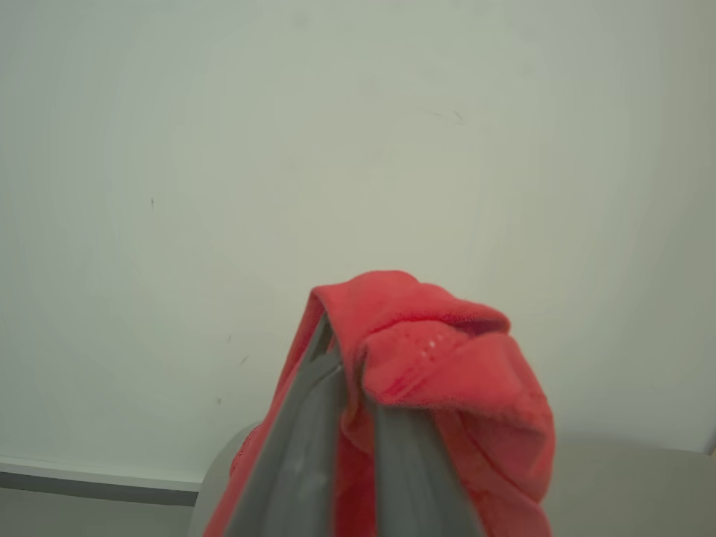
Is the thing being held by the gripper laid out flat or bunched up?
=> Bunched up
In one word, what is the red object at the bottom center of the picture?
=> Cloth
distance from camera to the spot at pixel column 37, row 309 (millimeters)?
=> 593
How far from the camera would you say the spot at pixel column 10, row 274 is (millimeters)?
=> 576
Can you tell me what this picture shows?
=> A gray gripper holds a crumpled red cloth in front of a plain pale wall.
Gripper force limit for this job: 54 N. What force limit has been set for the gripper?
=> 54 N
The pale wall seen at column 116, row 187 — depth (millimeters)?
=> 565
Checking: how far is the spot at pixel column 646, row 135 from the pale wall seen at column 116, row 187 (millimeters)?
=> 846
